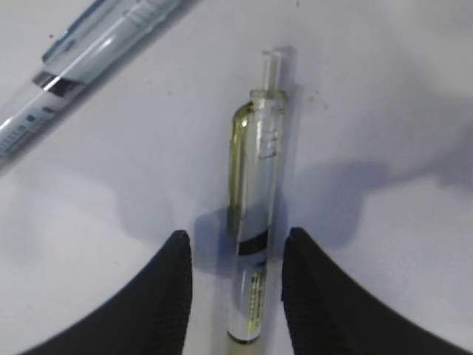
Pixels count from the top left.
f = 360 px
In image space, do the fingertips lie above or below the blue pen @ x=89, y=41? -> Below.
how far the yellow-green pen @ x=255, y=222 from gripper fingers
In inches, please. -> 0.5 in.
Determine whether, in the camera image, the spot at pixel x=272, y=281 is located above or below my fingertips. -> Below.
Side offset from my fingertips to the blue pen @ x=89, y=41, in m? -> 0.040 m to the left.
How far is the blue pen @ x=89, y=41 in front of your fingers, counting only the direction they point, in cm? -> 0.7 cm.
